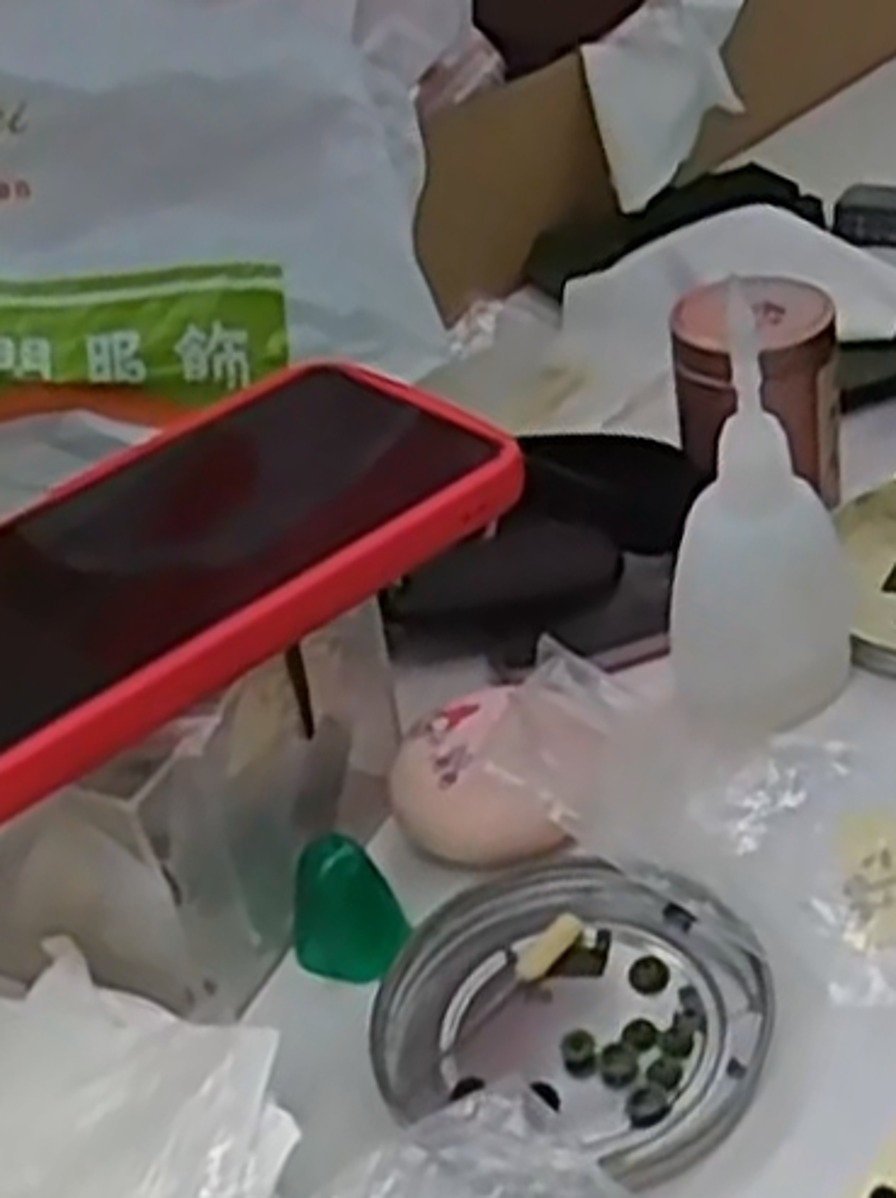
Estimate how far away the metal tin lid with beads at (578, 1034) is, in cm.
34.7
